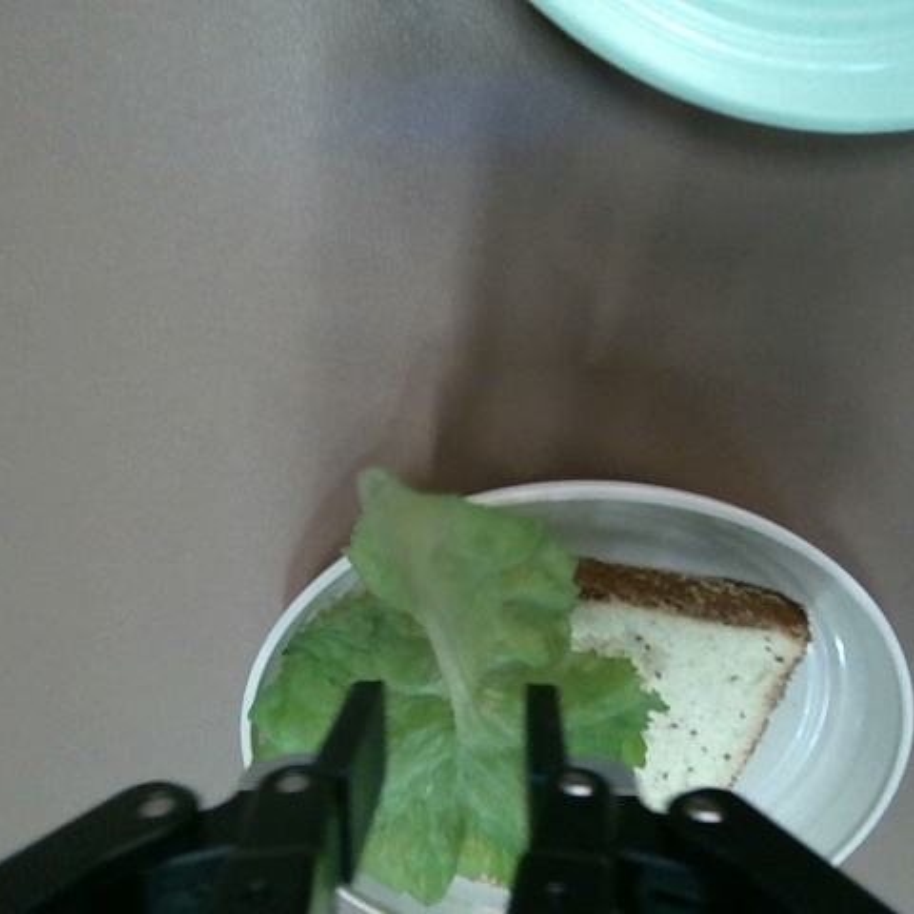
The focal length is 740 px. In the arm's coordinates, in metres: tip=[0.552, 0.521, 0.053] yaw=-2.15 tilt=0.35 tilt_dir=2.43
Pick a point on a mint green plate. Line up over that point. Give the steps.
Mint green plate: pixel (844, 58)
Where the gripper would land: (458, 728)
Error right in the image ≈ 0.076 m
Error up in the image ≈ 0.132 m
Image right, in the arm's axes = (cos(yaw), sin(yaw)) = (cos(-2.15), sin(-2.15)) = (-0.547, -0.837)
Image up, in the arm's axes = (-sin(yaw), cos(yaw)) = (0.837, -0.547)
Move = error right · image right + error up · image up = 0.076 · (-0.547, -0.837) + 0.132 · (0.837, -0.547) = (0.069, -0.136) m
Target = tip + move = (0.552, 0.521) + (0.069, -0.136) = (0.621, 0.385) m
Distance to move = √(0.069² + (-0.136)²) = 0.153 m
Lined up before the move (within 0.02 m)? 0.153 ≥ 0.02, so no
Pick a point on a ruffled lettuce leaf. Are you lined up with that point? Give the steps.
Ruffled lettuce leaf: pixel (457, 606)
Where the gripper would land: (458, 728)
Error right in the image ≈ 0.001 m
Error up in the image ≈ 0.027 m
Image right, in the arm's axes = (cos(yaw), sin(yaw)) = (cos(-2.15), sin(-2.15)) = (-0.547, -0.837)
Image up, in the arm's axes = (-sin(yaw), cos(yaw)) = (0.837, -0.547)
Move = error right · image right + error up · image up = 0.001 · (-0.547, -0.837) + 0.027 · (0.837, -0.547) = (0.022, -0.016) m
Target = tip + move = (0.552, 0.521) + (0.022, -0.016) = (0.574, 0.505) m
Distance to move = √(0.022² + (-0.016)²) = 0.027 m
Lined up (within 0.02 m)? 0.027 ≥ 0.02, so no
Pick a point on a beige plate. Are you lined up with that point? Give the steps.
Beige plate: pixel (850, 709)
Where the gripper would land: (458, 728)
Error right in the image ≈ 0.113 m
Error up in the image ≈ -0.041 m, ignoring height (the point only appears above the landing spot because of the viewpoint)
Image right, in the arm's axes = (cos(yaw), sin(yaw)) = (cos(-2.15), sin(-2.15)) = (-0.547, -0.837)
Image up, in the arm's axes = (-sin(yaw), cos(yaw)) = (0.837, -0.547)
Move = error right · image right + error up · image up = 0.113 · (-0.547, -0.837) + (-0.041) · (0.837, -0.547) = (-0.096, -0.072) m
Target = tip + move = (0.552, 0.521) + (-0.096, -0.072) = (0.456, 0.449) m
Distance to move = √((-0.096)² + (-0.072)²) = 0.120 m
Lined up (within 0.02 m)? 0.120 ≥ 0.02, so no
